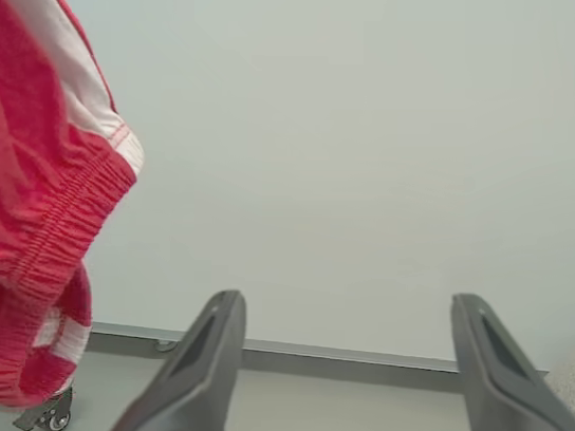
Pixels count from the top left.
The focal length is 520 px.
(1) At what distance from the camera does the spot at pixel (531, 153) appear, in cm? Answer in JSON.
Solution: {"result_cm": 56.6}
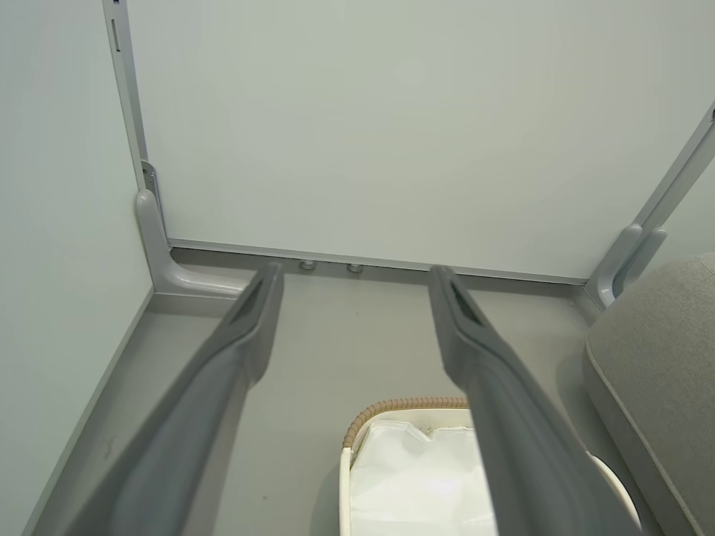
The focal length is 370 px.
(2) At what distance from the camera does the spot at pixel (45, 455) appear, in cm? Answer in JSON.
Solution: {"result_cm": 35.5}
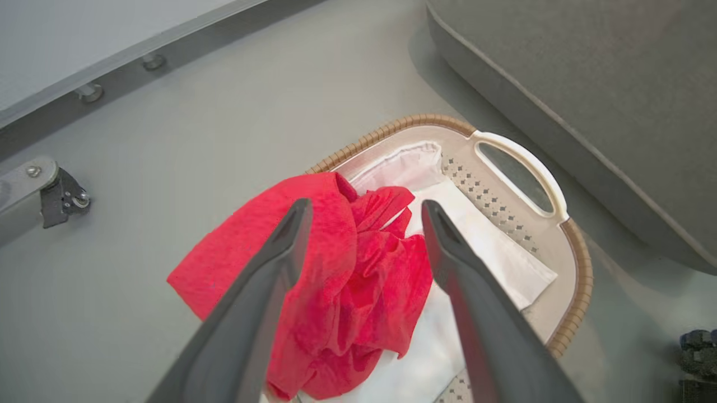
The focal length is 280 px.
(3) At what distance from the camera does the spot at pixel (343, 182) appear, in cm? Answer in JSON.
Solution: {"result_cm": 23.2}
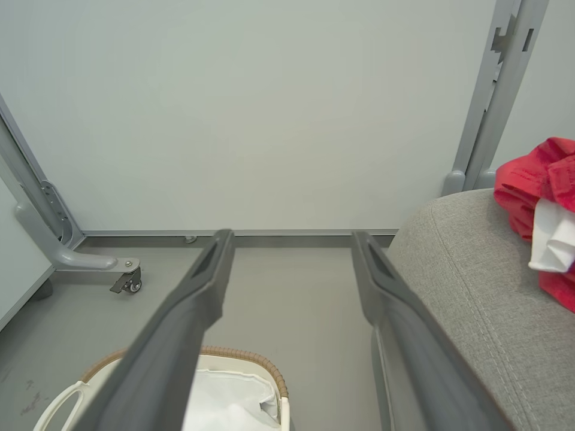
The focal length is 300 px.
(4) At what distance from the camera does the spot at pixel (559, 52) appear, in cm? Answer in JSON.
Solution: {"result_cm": 48.8}
